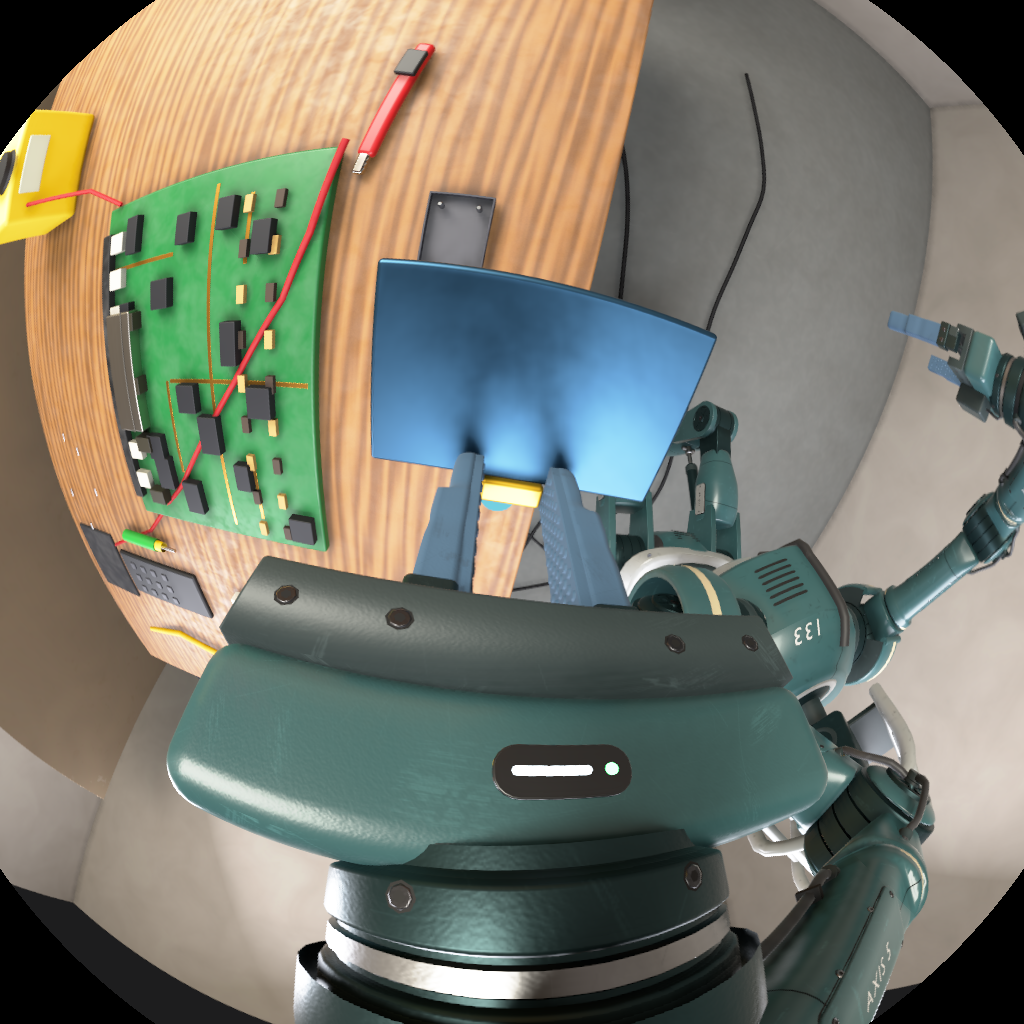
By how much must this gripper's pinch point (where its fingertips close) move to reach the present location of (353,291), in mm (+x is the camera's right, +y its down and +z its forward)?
(-233, -311, 300)

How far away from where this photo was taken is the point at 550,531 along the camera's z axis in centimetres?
13.1

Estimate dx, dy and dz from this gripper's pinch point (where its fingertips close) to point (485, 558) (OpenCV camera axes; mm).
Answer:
(-52, 103, 577)

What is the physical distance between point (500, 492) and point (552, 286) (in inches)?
3.20

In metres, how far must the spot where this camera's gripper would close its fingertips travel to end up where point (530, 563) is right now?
1.586

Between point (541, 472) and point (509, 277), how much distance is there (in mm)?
77

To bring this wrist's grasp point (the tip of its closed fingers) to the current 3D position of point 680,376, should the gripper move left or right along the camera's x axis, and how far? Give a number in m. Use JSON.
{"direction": "right", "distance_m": 0.061}

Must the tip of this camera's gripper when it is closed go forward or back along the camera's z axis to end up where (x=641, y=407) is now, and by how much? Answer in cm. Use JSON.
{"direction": "back", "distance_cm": 2.1}

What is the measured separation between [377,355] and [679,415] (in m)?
0.114

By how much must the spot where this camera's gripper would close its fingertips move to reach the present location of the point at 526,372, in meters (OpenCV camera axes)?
(0.005, -0.036, -0.029)

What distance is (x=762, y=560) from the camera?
0.431 meters

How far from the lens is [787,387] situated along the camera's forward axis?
122.5 cm

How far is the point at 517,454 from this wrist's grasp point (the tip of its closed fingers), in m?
0.012

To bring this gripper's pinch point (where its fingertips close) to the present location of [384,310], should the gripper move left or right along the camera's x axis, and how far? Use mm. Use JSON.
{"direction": "left", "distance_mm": 43}

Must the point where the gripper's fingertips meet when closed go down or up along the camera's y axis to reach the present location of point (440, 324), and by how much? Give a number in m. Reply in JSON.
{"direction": "up", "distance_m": 0.050}

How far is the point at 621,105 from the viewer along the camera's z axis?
289mm

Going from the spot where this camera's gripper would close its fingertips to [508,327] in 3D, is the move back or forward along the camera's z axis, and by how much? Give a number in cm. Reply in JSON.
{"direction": "back", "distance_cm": 3.9}

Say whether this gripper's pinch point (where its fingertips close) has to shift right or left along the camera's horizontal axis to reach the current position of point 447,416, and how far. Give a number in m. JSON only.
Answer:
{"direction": "left", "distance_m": 0.024}

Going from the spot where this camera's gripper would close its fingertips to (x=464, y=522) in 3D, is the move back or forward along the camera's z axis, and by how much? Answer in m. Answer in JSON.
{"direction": "back", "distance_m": 0.047}

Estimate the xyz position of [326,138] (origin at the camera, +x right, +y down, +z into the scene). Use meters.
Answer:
(-0.271, -0.547, 0.304)
